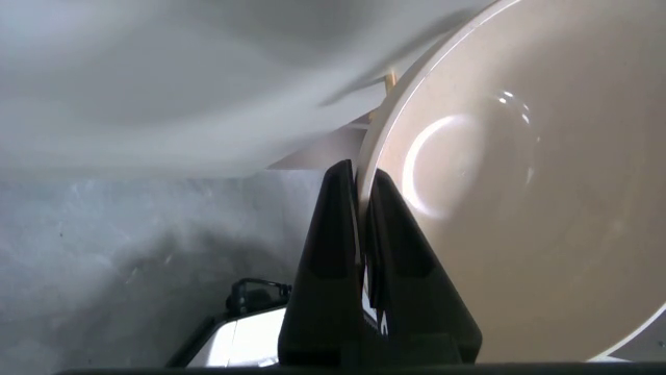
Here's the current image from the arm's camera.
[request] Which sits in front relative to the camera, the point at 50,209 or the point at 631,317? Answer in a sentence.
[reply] The point at 631,317 sits closer.
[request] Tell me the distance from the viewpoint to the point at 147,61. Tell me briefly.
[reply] Estimated at 16.7 centimeters.
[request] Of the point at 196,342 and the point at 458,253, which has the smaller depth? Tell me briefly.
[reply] The point at 458,253, I think.
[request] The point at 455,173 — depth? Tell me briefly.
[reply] Around 17.3 centimeters.
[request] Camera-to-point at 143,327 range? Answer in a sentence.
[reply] Its depth is about 65.3 centimeters.
